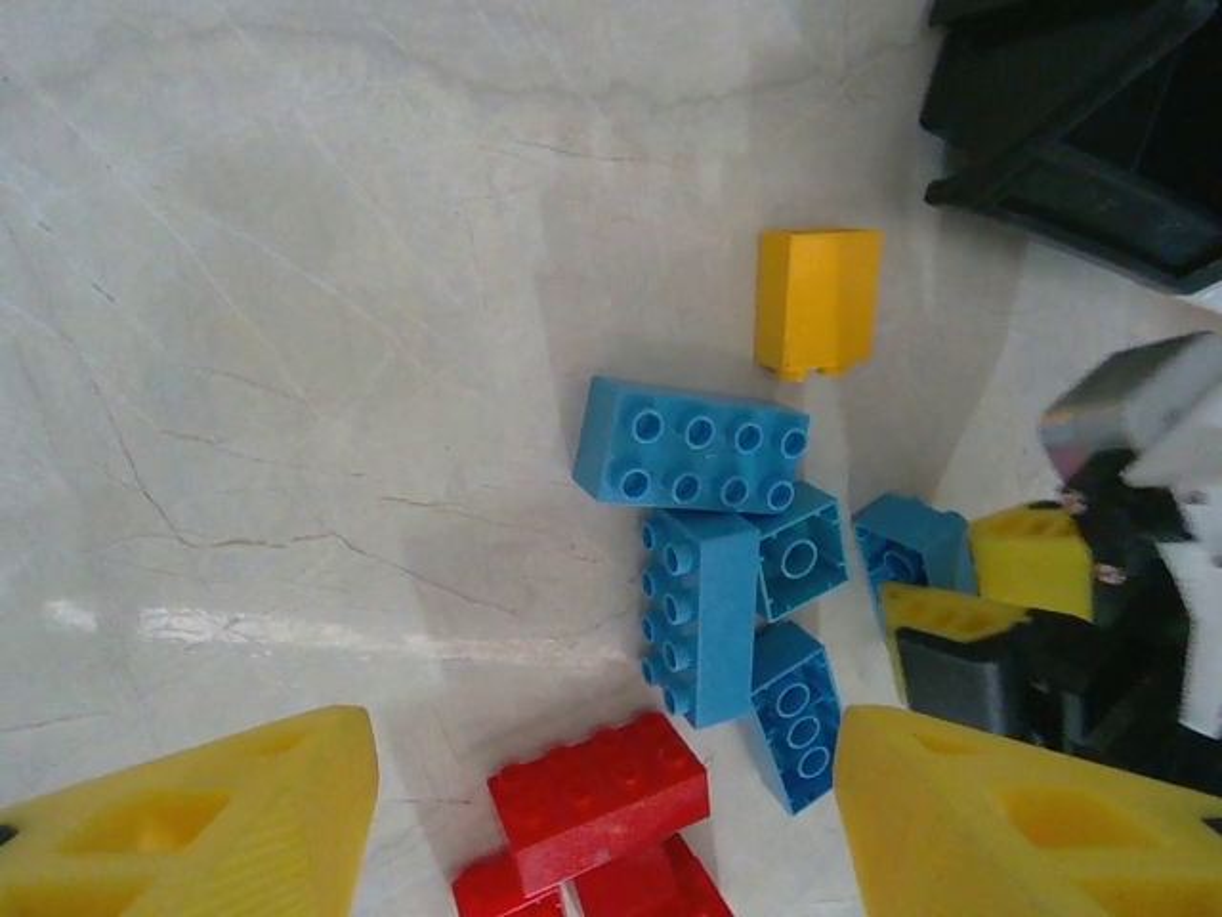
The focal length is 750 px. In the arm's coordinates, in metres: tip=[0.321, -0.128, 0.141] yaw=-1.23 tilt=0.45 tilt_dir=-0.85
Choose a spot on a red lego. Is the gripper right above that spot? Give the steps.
Red lego: pixel (604, 797)
Spot straight below the gripper: (414, 473)
Gap right in the image ≈ 0.044 m
Gap up in the image ≈ -0.103 m
Image right, in the arm's axes = (cos(yaw), sin(yaw)) = (cos(-1.23), sin(-1.23)) = (0.334, -0.942)
Image up, in the arm's axes = (-sin(yaw), cos(yaw)) = (0.942, 0.334)
Move = gap right × image right + gap up × image up = 0.044 × (0.334, -0.942) + (-0.103) × (0.942, 0.334) = (-0.082, -0.076) m
Target = tip + move = (0.321, -0.128) + (-0.082, -0.076) = (0.239, -0.204) m
Distance to move = √((-0.082)² + (-0.076)²) = 0.112 m
Lined up (within 0.02 m)? 0.112 ≥ 0.02, so no
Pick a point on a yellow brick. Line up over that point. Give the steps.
Yellow brick: pixel (816, 291)
Spot straight below the gripper: (414, 473)
Gap right in the image ≈ 0.113 m
Gap up in the image ≈ 0.045 m
Image right, in the arm's axes = (cos(yaw), sin(yaw)) = (cos(-1.23), sin(-1.23)) = (0.334, -0.942)
Image up, in the arm's axes = (-sin(yaw), cos(yaw)) = (0.942, 0.334)
Move = gap right × image right + gap up × image up = 0.113 × (0.334, -0.942) + 0.045 × (0.942, 0.334) = (0.080, -0.091) m
Target = tip + move = (0.321, -0.128) + (0.080, -0.091) = (0.401, -0.219) m
Distance to move = √(0.080² + (-0.091)²) = 0.121 m
Lined up before the move (within 0.02 m)? 0.121 ≥ 0.02, so no
